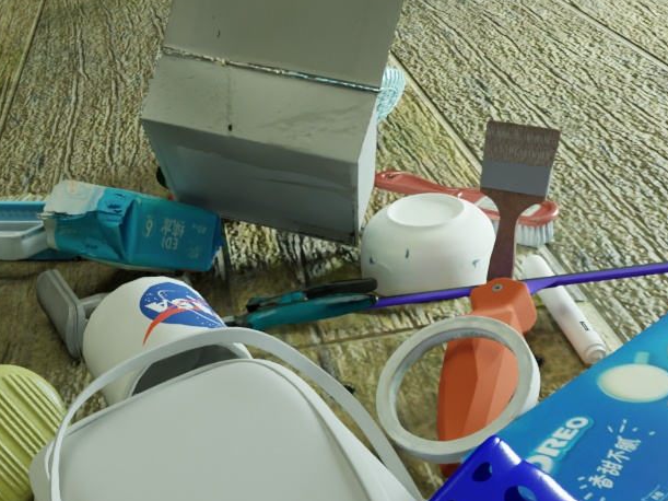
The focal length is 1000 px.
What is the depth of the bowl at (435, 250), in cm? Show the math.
Opposite edges: (359, 244), (493, 244)
Physical size across the line of sight ≈ 10.4 cm
Size in pixels = 493 - 359 = 134 px
Depth = focal length * physical size / size in pixels = 1000 * 10.4 / 134 = 77.6 cm
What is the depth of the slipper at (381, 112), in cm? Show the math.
Opposite edges: (165, 188), (405, 86)
Physical size across the line of sight ≈ 25.6 cm
Size in pixels = sqrt((405 - 165)^2 + (188 - 86)^2) = 261 px
Depth = focal length * physical size / size in pixels = 1000 * 25.6 / 261 = 98.1 cm
